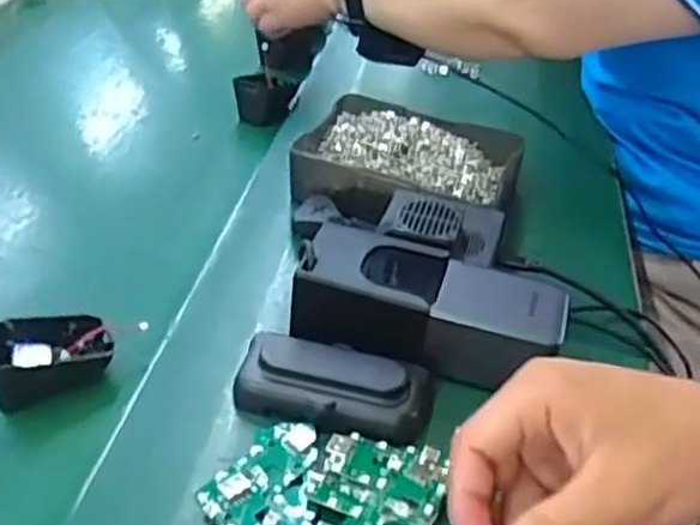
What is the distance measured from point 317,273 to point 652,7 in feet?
1.12

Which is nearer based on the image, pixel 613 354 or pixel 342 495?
pixel 342 495

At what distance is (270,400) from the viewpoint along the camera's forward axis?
436mm

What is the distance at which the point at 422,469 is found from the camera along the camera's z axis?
400 millimetres

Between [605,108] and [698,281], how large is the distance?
182 mm

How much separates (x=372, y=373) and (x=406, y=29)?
13.88 inches

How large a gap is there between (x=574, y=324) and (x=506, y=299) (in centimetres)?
7.9

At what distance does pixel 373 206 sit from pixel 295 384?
7.35 inches

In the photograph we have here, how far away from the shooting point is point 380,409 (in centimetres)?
42.5

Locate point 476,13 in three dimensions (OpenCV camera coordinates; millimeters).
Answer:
(99, -194, 603)

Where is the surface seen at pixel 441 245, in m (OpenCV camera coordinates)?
(0.057, -0.011, 0.480)

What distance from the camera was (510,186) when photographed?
59.7 cm

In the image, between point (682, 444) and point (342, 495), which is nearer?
point (682, 444)

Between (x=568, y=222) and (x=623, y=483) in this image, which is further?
(x=568, y=222)

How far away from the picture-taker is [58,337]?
1.564ft

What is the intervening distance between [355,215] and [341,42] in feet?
1.22

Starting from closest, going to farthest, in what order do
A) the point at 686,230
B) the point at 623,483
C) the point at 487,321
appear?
the point at 623,483 < the point at 487,321 < the point at 686,230

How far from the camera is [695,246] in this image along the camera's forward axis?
687mm

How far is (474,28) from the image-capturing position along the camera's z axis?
61.3 centimetres

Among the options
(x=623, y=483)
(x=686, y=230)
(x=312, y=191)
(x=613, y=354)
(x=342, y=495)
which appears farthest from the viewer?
(x=686, y=230)

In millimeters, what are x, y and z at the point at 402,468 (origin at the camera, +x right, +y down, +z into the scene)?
(27, 105, 402)

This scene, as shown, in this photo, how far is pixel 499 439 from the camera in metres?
0.30

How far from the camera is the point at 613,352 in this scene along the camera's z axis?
49.1cm
